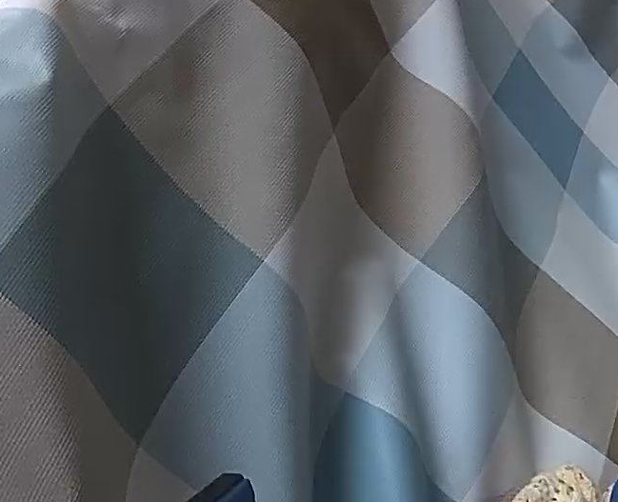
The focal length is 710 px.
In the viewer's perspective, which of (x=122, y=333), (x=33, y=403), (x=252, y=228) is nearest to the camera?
(x=33, y=403)

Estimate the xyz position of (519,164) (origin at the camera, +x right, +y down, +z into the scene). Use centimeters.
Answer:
(9.8, -4.2, 32.6)

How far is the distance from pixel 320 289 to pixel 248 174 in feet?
0.148

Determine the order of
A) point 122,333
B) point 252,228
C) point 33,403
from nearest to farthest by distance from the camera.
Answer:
point 33,403 → point 122,333 → point 252,228

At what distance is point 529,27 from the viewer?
0.393m

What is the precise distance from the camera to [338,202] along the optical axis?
9.52 inches

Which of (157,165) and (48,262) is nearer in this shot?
(48,262)

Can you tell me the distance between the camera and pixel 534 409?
0.273 metres

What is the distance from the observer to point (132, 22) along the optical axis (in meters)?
0.188

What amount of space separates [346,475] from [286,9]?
0.495 ft

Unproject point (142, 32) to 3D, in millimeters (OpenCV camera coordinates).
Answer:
(-48, -61, 190)

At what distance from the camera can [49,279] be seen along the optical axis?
154mm

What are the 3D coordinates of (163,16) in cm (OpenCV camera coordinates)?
(-4.4, -6.8, 19.6)

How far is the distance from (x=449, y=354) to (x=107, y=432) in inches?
5.08

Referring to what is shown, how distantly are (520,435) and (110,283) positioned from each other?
6.47 inches

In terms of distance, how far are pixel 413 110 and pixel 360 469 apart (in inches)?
5.45

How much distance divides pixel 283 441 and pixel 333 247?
7.0 centimetres

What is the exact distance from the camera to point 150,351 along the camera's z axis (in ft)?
0.593

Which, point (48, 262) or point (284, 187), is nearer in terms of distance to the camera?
point (48, 262)

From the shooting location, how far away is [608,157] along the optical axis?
388mm

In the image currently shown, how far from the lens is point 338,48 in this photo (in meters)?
0.246

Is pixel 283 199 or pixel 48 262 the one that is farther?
pixel 283 199

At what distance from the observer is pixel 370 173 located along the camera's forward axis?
0.848 ft
